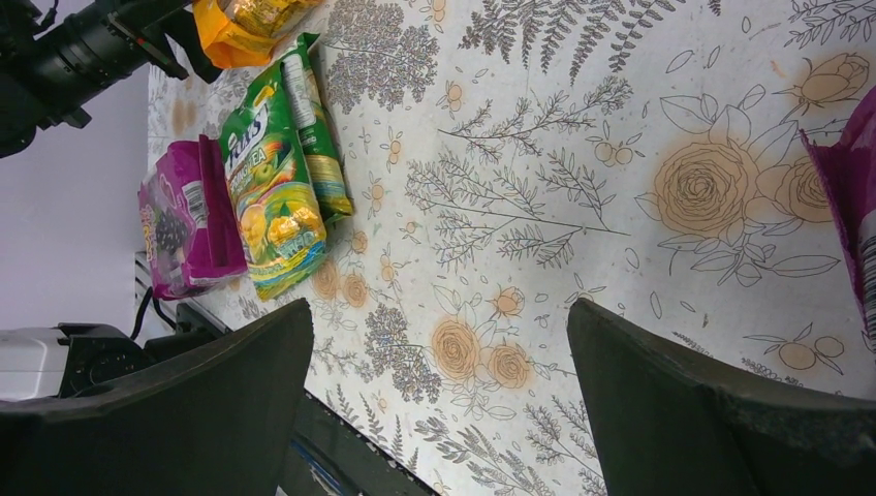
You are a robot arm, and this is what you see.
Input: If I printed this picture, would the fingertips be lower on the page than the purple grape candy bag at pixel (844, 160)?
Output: Yes.
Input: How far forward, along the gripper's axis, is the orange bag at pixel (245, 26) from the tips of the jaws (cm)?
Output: Roughly 28.2 cm.
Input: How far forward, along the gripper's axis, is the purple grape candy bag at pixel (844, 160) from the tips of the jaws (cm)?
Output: Roughly 2.6 cm.
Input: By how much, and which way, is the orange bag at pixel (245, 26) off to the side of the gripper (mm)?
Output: Left 156 mm.
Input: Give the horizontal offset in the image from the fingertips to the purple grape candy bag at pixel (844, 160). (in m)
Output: Right 0.122 m.
